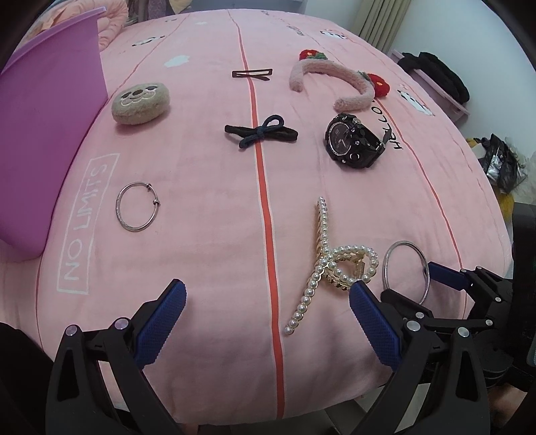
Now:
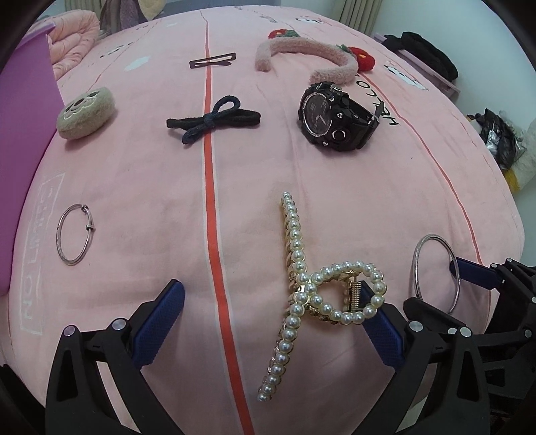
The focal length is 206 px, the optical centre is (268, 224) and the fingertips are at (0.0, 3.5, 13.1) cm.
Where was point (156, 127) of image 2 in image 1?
[212, 130]
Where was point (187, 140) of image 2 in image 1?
[243, 145]
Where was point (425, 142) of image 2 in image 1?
[421, 164]
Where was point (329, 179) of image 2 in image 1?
[344, 188]
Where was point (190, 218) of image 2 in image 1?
[249, 205]
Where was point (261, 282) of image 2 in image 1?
[298, 252]
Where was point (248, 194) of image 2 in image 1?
[290, 193]
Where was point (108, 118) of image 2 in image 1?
[162, 112]
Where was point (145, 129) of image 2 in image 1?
[201, 130]
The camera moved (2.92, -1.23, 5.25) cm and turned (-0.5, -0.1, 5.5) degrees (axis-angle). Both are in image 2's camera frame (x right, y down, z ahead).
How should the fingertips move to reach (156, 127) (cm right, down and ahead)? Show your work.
Match in image 1: (212, 130)
Lens distortion: too large to triangulate
Depth ~ 15.0 cm
Right of the camera ~ -10.0 cm
Down from the camera ~ -8.6 cm
From the fingertips = (right, down, depth) - fingertips = (-10.0, -8.6, 15.0) - (0.0, 3.5, 13.1) = (-10.0, -12.1, 1.9) cm
Between the fingers? no
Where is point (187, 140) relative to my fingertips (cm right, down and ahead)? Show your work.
Match in image 1: (243, 145)
Lens distortion: too large to triangulate
Depth ~ 13.9 cm
Right of the camera ~ -6.2 cm
Down from the camera ~ -6.4 cm
From the fingertips = (right, down, depth) - fingertips = (-6.2, -6.4, 13.9) - (0.0, 3.5, 13.1) = (-6.2, -9.9, 0.8) cm
Between the fingers? no
